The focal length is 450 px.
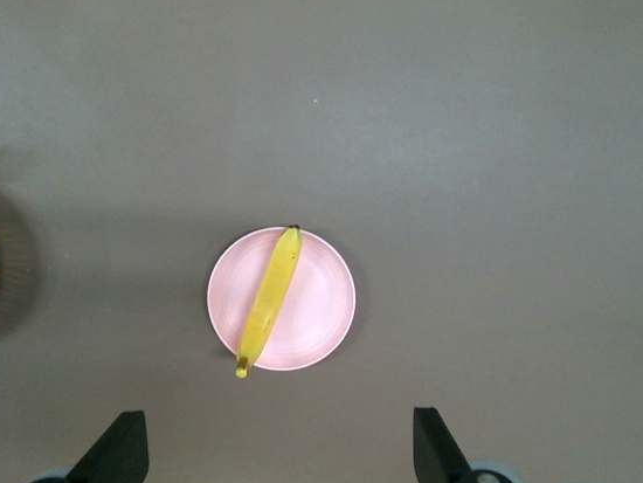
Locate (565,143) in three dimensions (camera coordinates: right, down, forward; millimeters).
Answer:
(318, -128, 598)

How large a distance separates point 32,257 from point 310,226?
38.4cm

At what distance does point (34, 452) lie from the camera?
0.648 meters

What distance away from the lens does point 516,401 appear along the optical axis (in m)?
0.651

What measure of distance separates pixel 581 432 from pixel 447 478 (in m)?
0.687

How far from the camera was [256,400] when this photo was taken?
64.4 centimetres

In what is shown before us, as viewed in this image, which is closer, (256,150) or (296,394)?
(256,150)

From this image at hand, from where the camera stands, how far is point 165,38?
0.568 meters

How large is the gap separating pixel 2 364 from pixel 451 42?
2.475ft

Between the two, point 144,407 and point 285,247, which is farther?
point 144,407

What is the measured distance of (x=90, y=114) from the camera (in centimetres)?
57.9

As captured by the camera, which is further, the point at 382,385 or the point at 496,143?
the point at 382,385

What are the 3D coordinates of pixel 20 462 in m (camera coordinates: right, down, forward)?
(-0.449, 0.330, 0.650)

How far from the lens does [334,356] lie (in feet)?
2.087

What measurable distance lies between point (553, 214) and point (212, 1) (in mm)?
520

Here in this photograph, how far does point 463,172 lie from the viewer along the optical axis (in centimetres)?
60.1

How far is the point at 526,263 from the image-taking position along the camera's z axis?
0.621m

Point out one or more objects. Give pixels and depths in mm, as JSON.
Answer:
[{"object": "pink plate", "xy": [324, 284], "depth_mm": 612}, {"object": "banana", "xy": [268, 302], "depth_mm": 585}]
